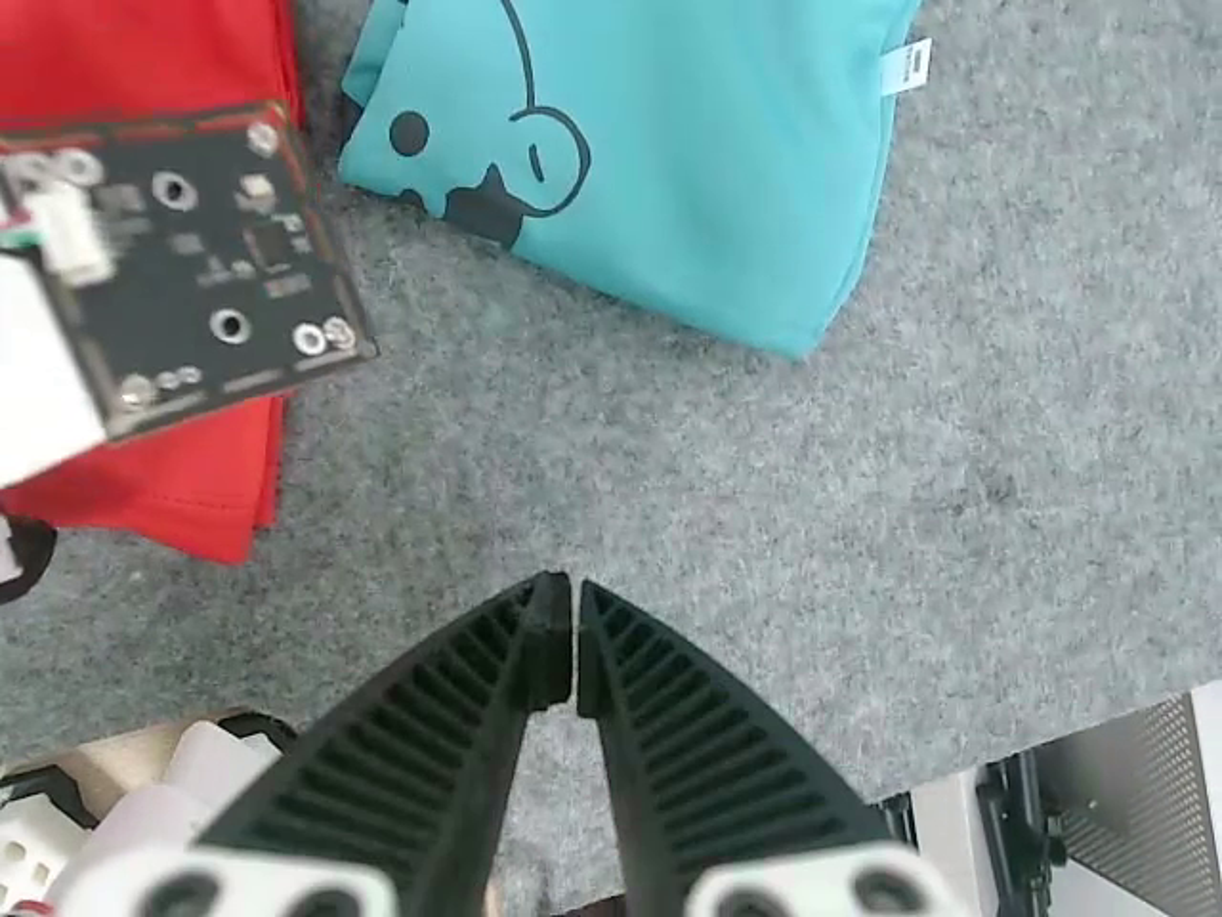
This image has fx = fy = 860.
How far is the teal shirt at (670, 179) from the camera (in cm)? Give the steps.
True span ~ 15.2 cm
Endpoints: (342, 179), (883, 179)
Span in the image = 883 - 342 = 541 px
Depth = focal length * true span / span in the image = 860 * 15.2 / 541 = 24.2 cm
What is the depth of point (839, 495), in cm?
29.4
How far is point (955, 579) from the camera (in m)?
0.31
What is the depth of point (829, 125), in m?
0.25
